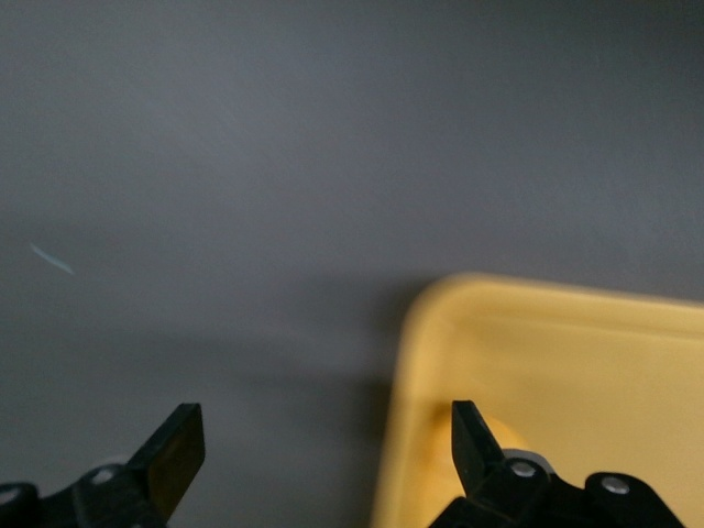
**How big is the sideways gap from the hand to the tray at <550, 363>, and which way? Tell me briefly.**
Close to 12.9 centimeters to the right.

**Along the tool's pointing axis, how far past the tip is the tray at <550, 363>? Tell me briefly.**
I'd say 9.5 centimeters.

